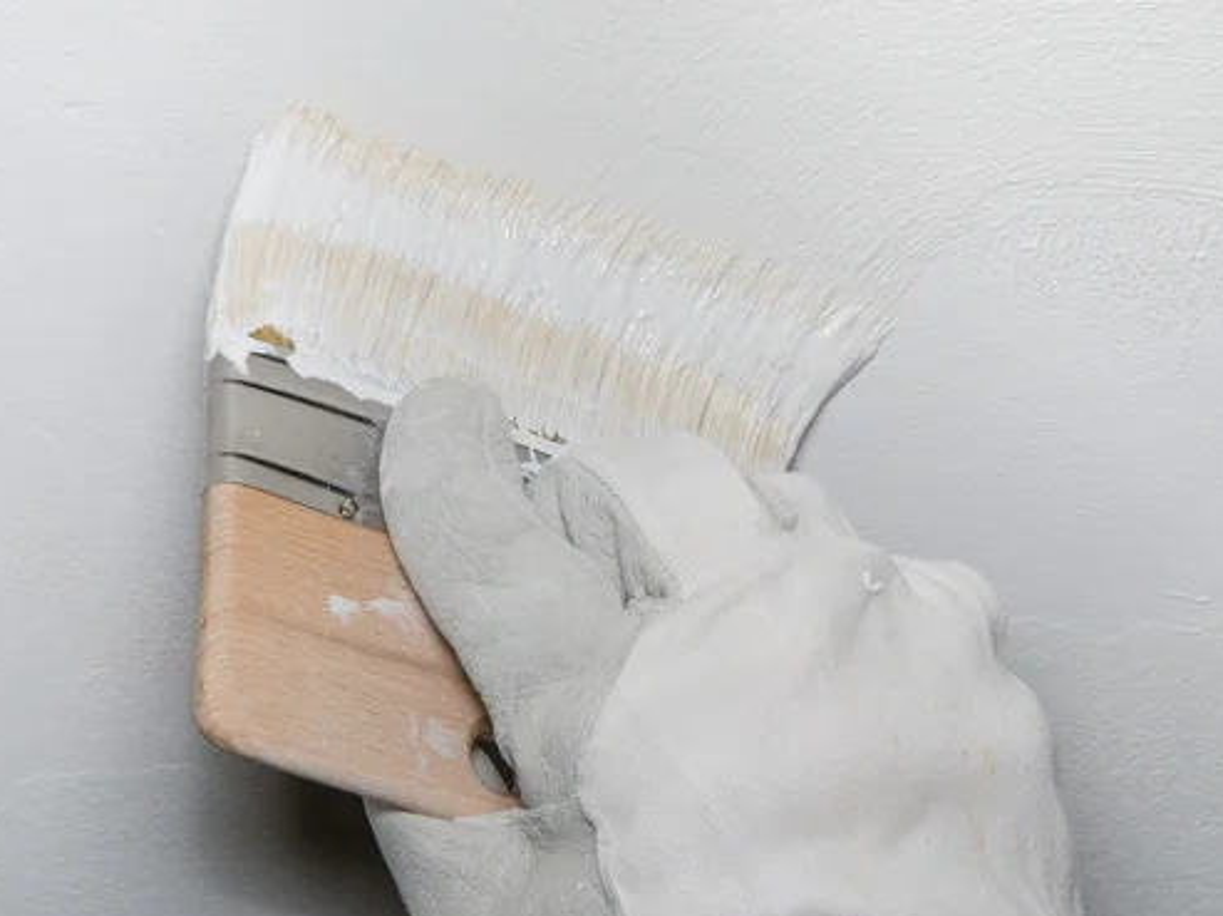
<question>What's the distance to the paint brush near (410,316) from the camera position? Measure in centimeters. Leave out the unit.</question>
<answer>58.9</answer>
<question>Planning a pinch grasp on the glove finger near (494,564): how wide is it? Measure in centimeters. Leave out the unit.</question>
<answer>2.8</answer>
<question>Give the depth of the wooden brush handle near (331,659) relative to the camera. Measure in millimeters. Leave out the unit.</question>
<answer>555</answer>
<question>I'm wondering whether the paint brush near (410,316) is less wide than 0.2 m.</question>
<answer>yes</answer>
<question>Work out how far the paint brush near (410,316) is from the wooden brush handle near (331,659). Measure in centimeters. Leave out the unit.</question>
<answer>7.5</answer>
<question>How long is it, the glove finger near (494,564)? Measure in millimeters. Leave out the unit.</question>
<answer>76</answer>
